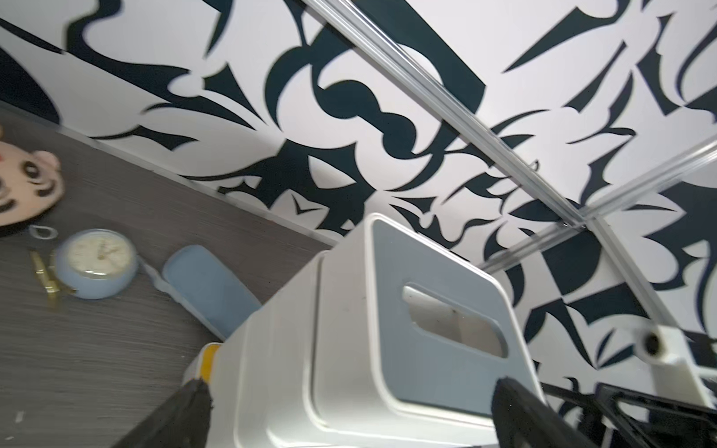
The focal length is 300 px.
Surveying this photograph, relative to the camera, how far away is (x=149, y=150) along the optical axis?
0.531 m

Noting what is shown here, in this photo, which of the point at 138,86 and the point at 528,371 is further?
the point at 138,86

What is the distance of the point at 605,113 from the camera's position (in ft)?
1.920

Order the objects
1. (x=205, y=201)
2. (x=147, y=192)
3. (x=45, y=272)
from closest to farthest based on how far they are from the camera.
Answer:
1. (x=45, y=272)
2. (x=147, y=192)
3. (x=205, y=201)

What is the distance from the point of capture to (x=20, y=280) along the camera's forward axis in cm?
35.4

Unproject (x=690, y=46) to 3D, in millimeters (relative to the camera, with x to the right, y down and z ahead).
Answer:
(519, -260, 492)

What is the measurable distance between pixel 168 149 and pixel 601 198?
0.983 metres

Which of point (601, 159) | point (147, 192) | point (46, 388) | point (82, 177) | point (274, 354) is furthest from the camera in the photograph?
point (601, 159)

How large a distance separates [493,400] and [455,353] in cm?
9.6

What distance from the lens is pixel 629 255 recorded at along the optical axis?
69.9 cm

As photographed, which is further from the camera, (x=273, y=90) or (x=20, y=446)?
(x=273, y=90)

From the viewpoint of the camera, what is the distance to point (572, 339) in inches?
28.94

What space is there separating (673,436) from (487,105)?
1.566 ft

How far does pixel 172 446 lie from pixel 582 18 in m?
0.628

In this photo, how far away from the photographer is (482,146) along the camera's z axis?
0.585 metres

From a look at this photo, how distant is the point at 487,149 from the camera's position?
1.948 feet

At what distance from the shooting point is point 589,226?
2.564 ft

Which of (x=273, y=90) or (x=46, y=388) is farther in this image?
(x=273, y=90)

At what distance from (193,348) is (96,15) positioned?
45.1cm

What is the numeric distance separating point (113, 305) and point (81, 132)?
0.300m

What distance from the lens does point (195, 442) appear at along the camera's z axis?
0.089m

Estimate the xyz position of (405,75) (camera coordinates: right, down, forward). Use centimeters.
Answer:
(7.4, -22.2, 48.4)

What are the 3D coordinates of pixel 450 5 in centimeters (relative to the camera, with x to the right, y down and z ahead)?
(12.8, -28.7, 42.8)
